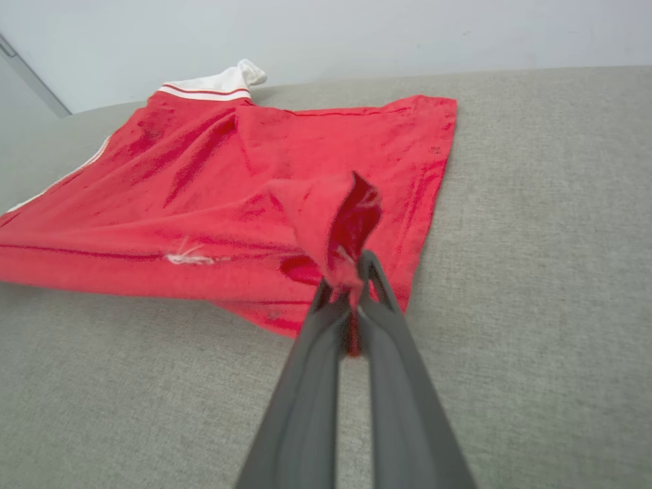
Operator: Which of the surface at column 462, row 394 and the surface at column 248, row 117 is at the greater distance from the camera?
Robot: The surface at column 248, row 117
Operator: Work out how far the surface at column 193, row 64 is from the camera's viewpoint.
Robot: Around 67.7 centimetres
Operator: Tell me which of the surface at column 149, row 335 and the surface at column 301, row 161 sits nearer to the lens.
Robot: The surface at column 149, row 335
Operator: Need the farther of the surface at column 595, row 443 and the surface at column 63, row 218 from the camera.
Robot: The surface at column 63, row 218
